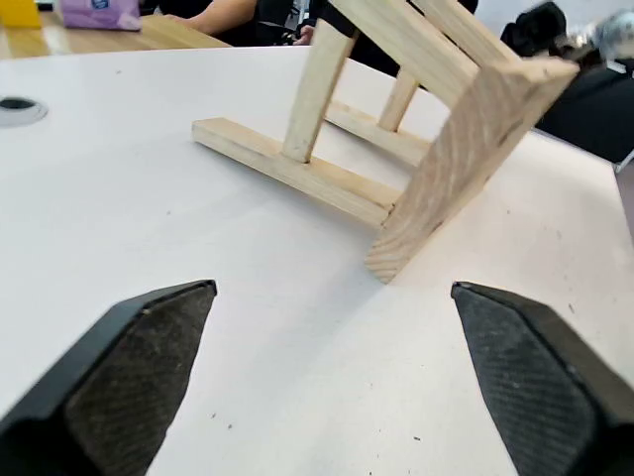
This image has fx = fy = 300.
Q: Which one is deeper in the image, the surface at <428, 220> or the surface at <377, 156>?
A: I think the surface at <377, 156>.
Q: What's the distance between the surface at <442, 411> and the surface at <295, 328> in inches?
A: Roughly 4 inches.
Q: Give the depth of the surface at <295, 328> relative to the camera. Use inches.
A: I'd estimate 7 inches.
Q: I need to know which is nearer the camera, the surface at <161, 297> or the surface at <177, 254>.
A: That's the surface at <161, 297>.
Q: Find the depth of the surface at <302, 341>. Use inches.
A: 7 inches or so.
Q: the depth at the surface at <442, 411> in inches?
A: Around 6 inches.
